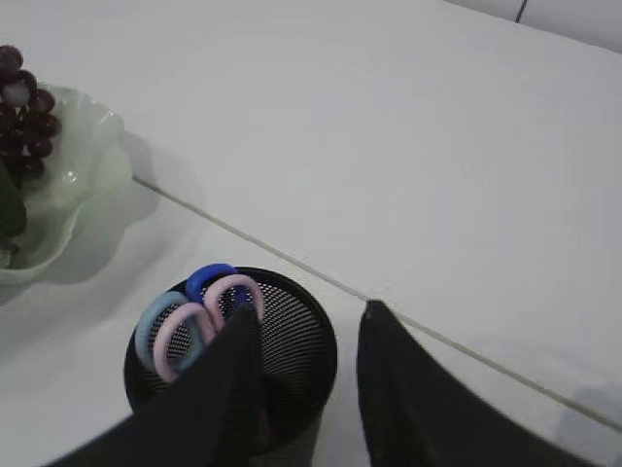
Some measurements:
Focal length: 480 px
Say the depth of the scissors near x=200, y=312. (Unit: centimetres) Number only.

18.7

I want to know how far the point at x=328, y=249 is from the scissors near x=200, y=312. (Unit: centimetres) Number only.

18.6

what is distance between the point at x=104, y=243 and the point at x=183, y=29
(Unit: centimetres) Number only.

35.7

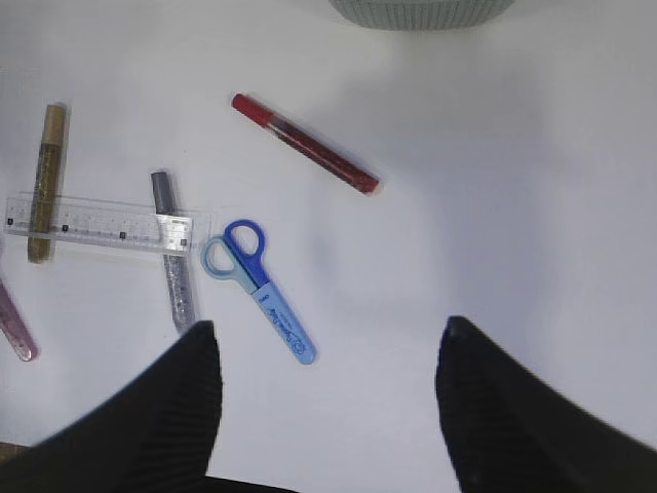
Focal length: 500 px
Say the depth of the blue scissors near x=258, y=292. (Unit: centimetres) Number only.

38.8

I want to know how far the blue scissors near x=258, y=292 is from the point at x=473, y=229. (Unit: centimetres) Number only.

16.9

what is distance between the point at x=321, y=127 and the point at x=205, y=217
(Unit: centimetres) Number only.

11.7

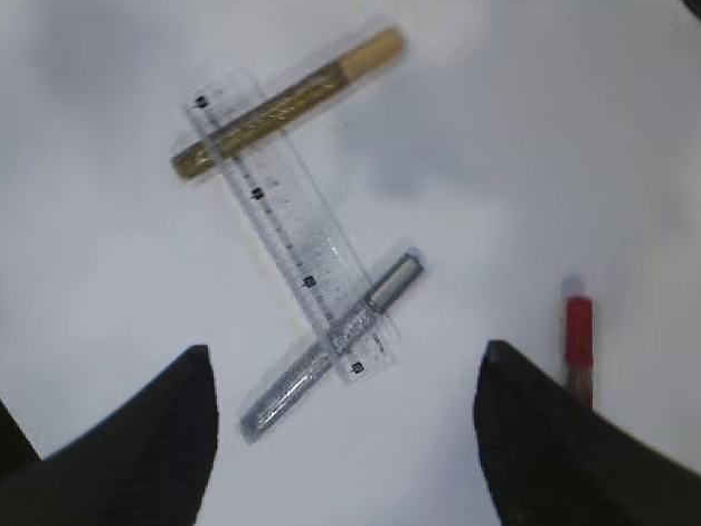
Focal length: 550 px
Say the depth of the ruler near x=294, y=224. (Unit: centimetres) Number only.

28.5

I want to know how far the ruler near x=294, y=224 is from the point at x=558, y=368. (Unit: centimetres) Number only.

15.8

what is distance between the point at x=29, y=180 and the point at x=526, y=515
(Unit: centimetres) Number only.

28.5

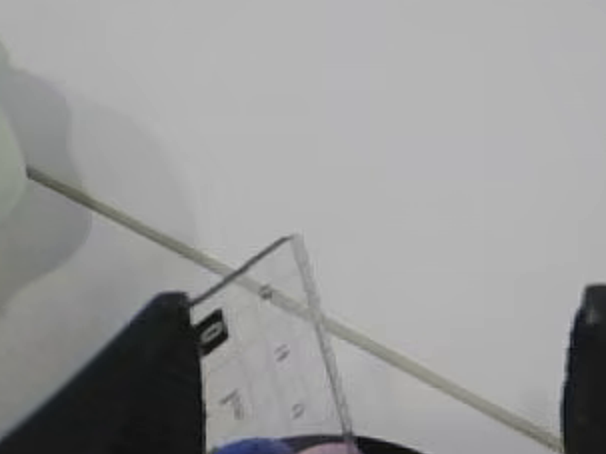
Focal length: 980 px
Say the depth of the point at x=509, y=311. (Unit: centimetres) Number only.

32.4

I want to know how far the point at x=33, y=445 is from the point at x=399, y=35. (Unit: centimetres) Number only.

36.7

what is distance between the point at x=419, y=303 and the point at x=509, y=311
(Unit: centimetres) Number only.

3.0

